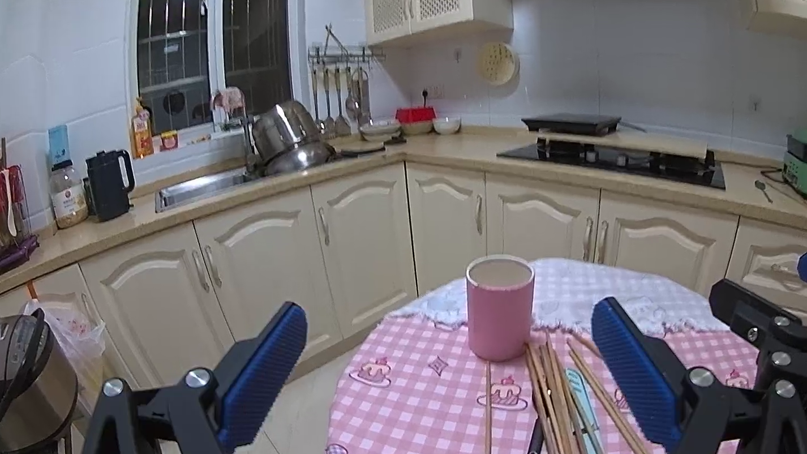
Operator: Can you estimate how wide the pink cup near x=490, y=330 actually is in mm?
Robot: 75 millimetres
Operator: What is the distance between the chopstick near x=635, y=443 and the pink cup near x=490, y=330, measured point to point in mm?
Robot: 212 millimetres
Operator: How far does the camera sit from the pink cup near x=490, y=330 in mm?
Robot: 385 millimetres
